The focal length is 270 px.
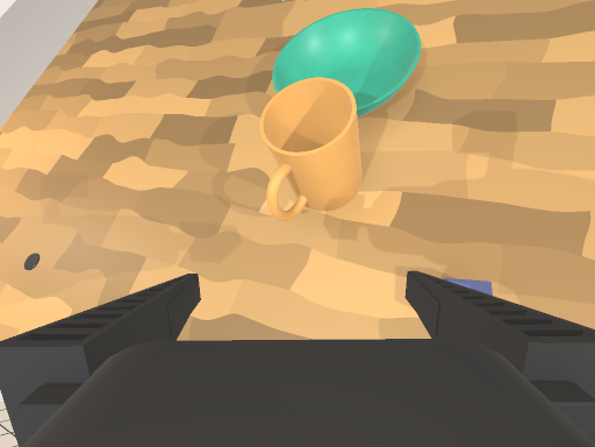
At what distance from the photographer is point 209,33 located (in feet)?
1.57

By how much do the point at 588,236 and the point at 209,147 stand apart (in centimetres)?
40.3

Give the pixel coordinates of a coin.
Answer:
(31,261)

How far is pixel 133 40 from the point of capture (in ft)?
1.79

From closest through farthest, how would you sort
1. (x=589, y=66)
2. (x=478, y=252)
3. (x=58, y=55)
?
(x=478, y=252) < (x=589, y=66) < (x=58, y=55)

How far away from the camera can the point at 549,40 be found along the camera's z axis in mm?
290

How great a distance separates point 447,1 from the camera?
35.2 cm

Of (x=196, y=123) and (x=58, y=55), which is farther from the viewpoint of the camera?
(x=58, y=55)

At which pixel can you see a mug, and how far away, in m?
(309, 128), 0.273 m

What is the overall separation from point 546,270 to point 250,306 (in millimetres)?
255

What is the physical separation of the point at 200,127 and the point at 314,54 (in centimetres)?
18.7

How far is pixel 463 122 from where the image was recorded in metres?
0.28

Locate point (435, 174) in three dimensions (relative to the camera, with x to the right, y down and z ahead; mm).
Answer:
(138, -49, 266)

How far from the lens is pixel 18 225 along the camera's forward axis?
1.359 feet

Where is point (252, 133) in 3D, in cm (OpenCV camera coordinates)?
(-6.0, -12.0, 35.5)

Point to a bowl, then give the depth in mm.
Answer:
[353, 55], 347 mm

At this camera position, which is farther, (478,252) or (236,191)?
(236,191)

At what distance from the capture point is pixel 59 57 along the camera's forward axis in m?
0.61

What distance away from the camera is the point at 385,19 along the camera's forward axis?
1.024ft

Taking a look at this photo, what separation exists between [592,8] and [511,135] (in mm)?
188
